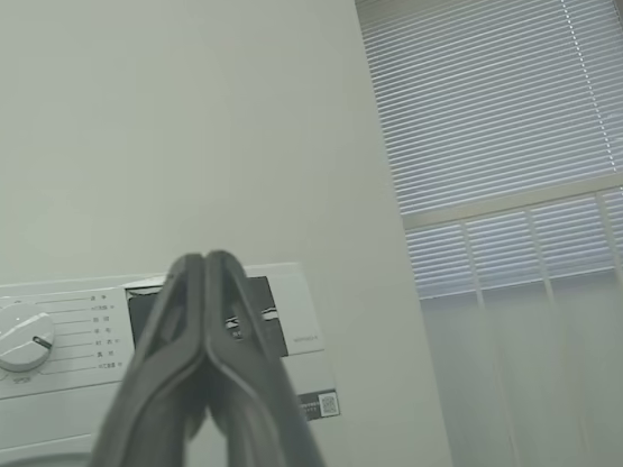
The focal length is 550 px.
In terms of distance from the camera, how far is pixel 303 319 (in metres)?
0.57

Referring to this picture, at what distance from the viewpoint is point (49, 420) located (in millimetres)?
430

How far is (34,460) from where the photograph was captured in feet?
1.38

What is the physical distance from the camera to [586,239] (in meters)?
1.57

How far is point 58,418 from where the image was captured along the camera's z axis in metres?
0.43
